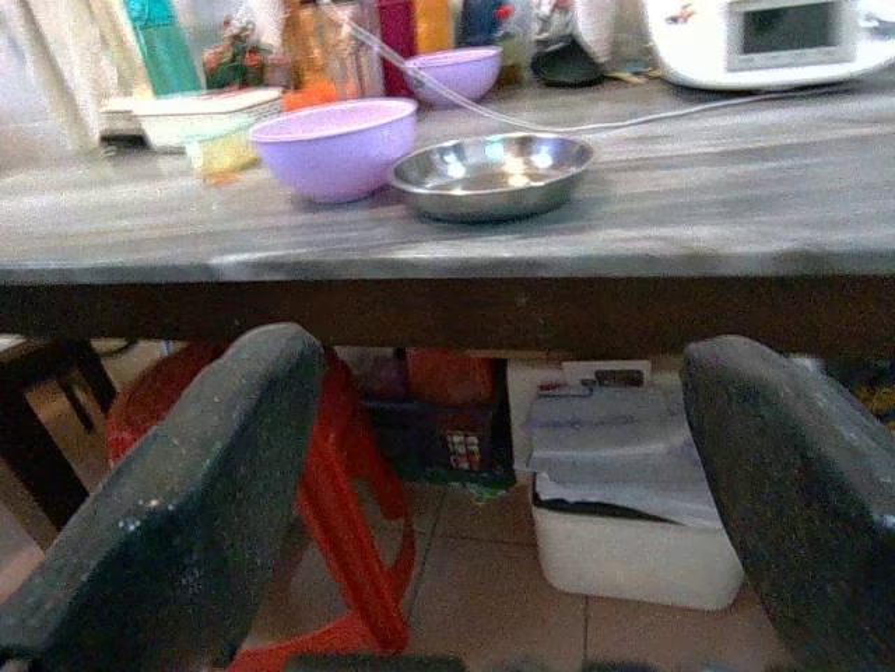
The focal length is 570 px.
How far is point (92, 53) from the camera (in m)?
1.02
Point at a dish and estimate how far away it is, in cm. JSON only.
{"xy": [490, 171], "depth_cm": 46.8}
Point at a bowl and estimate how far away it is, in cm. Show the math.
Location: (333, 146)
Opposite edges: (263, 165), (415, 139)
Size in the image = √((415 - 263)² + (165 - 139)²) = 154 px
Physical size ≈ 12.3 cm
Distance = focal length × physical size / size in the image = 570 × 12.3 / 154 = 45.5 cm
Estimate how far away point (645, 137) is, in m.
0.54
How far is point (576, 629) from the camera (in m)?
0.88
